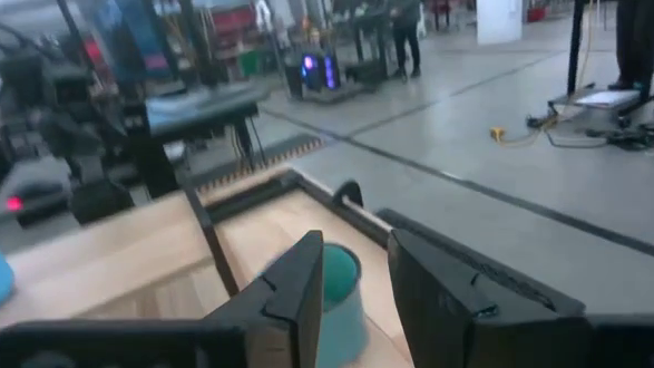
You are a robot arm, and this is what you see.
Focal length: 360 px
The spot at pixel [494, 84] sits 3979mm from the camera.
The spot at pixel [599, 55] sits 3688mm from the camera.
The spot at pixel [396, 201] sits 2311mm from the camera.
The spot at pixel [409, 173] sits 2598mm from the camera.
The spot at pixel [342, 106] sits 4402mm from the camera.
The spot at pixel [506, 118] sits 3116mm from the camera.
